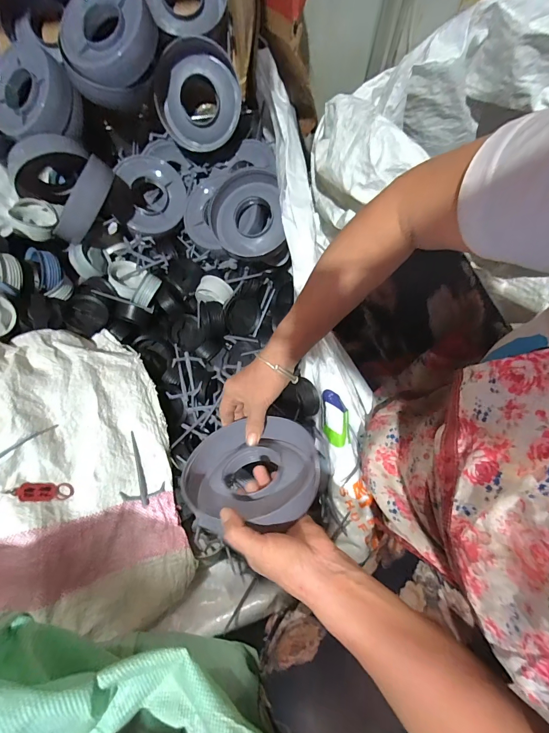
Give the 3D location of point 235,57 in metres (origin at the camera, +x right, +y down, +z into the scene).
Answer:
(-0.077, -0.579, 0.669)

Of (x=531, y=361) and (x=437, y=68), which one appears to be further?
(x=437, y=68)

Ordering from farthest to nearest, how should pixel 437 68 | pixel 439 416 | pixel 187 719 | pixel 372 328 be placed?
pixel 437 68, pixel 372 328, pixel 439 416, pixel 187 719

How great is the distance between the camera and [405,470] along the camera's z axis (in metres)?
0.43

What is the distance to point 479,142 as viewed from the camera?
0.27m

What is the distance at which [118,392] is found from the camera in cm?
50.0

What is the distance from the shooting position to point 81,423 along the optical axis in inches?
18.34

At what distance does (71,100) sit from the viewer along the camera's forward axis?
0.61 metres

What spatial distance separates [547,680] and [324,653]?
164 millimetres

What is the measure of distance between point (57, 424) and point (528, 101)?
889 mm

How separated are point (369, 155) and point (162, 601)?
691 millimetres

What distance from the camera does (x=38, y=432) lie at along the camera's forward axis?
425 millimetres

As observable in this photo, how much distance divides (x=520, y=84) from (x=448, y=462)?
0.63m

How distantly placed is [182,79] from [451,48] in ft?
1.43

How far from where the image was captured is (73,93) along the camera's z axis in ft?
1.99

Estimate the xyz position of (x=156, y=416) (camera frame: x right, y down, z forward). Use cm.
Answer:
(-19.1, 8.3, 51.6)

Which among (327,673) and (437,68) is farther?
(437,68)

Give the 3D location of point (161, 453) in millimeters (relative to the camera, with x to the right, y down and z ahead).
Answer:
(-175, 136, 491)

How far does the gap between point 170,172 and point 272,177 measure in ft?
0.70

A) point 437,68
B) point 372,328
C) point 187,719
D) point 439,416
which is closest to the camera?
point 187,719

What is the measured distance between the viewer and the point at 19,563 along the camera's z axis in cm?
36.3

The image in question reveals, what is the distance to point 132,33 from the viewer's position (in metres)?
0.56

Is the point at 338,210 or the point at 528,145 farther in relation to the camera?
the point at 338,210
